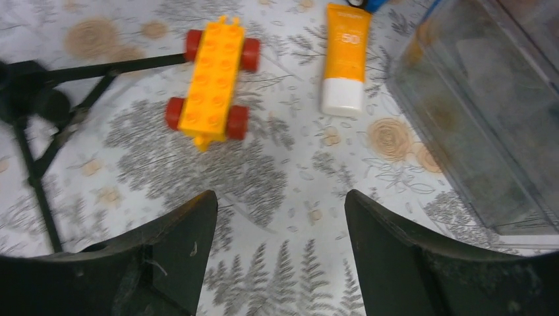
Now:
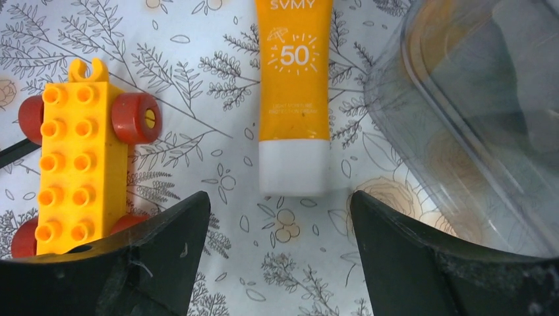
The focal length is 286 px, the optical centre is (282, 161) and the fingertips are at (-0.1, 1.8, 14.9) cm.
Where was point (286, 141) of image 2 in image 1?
[343, 78]
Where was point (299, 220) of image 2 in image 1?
[339, 134]
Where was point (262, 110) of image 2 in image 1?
[328, 63]
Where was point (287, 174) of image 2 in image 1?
[341, 97]
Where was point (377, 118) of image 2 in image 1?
[390, 86]
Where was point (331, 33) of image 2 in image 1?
[366, 38]
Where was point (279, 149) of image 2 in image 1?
[338, 83]
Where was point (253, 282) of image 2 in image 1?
[305, 167]
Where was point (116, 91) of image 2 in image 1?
[246, 36]
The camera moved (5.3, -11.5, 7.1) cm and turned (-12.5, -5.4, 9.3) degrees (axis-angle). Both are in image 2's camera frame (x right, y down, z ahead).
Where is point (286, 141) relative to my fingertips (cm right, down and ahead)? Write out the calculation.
Same point in image 1: (343, 78)
Lens distortion: small
Corrected for the turn = (343, 78) rotated by (12.5, 5.4, -9.3) degrees = (358, -11)
Disparity in y = -11 - 141 = -152 px
Pixels from centre = -11 - 161 = -172 px
Depth = (focal length · move down - pixels from centre · move ahead) / disparity = (286 · (-11.5) - (-172) · 7.1) / (-152) = (-3289 - (-1221.2)) / (-152) = -2067.8 / (-152) = 13.6 cm
Right of the camera = (x - centre x) · depth / focal length = (286 - 282) · 13.6 / 286 = 0.2 cm
Down from the camera = (y - centre y) · depth / focal length = (141 - 161) · 13.6 / 286 = -1.0 cm
Offset = (right, down, depth) - fingertips = (0.2, -1.0, 13.6) - (-0.1, 1.8, 14.9) = (0.3, -2.8, -1.3) cm
Between the fingers? no
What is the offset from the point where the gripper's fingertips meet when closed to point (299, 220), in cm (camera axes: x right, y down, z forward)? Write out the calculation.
Same point in image 1: (339, 134)
Lens distortion: small
Corrected for the turn = (339, 134) rotated by (12.5, 5.4, -9.3) degrees = (360, 55)
Disparity in y = 55 - 220 = -165 px
Pixels from centre = 55 - 161 = -106 px
Depth = (focal length · move down - pixels from centre · move ahead) / disparity = (286 · (-11.5) - (-106) · 7.1) / (-165) = (-3289 - (-752.6)) / (-165) = -2536.4 / (-165) = 15.4 cm
Right of the camera = (x - centre x) · depth / focal length = (299 - 282) · 15.4 / 286 = 0.9 cm
Down from the camera = (y - centre y) · depth / focal length = (220 - 161) · 15.4 / 286 = 3.2 cm
Offset = (right, down, depth) - fingertips = (0.9, 3.2, 15.4) - (-0.1, 1.8, 14.9) = (1.0, 1.4, 0.5) cm
Between the fingers? maybe
